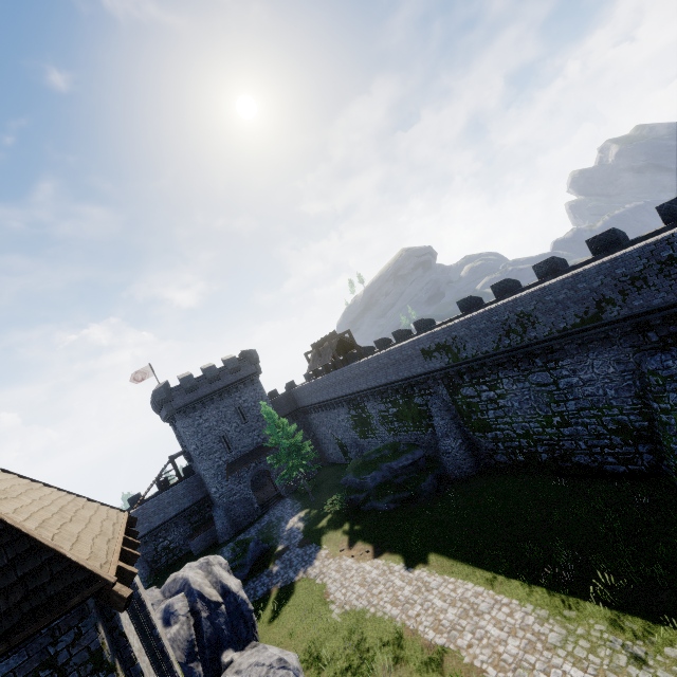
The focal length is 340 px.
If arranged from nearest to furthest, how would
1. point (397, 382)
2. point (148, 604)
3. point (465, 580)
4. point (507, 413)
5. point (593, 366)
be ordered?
point (148, 604) < point (465, 580) < point (593, 366) < point (507, 413) < point (397, 382)

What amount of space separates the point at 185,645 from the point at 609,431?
20.3m

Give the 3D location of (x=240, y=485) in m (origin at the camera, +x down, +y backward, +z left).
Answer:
(15.93, -36.81, 10.64)

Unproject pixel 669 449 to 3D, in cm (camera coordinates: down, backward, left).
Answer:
(461, -1411, -1378)

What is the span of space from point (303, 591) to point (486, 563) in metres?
11.1

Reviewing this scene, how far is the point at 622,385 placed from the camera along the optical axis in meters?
15.9

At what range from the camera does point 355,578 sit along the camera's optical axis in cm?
1889

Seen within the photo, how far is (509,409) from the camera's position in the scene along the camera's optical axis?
21.0 meters

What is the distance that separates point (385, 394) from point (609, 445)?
15901 mm

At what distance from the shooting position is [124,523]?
31.0 feet

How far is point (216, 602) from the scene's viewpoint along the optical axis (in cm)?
1301

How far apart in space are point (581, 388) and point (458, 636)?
496 inches

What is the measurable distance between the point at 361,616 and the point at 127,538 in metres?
12.6

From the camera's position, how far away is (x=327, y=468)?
41.0 meters

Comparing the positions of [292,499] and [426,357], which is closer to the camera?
[426,357]

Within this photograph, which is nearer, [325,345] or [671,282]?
[671,282]

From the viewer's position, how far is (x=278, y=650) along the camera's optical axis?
1092cm

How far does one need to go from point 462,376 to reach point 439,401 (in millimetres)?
3072

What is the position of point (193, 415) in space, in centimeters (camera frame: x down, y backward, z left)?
(826, -3647, 1567)

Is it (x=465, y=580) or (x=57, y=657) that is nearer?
(x=57, y=657)

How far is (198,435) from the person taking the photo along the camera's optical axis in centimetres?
3619

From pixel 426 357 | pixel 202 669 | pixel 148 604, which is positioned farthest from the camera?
pixel 426 357

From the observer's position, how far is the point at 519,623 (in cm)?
1218
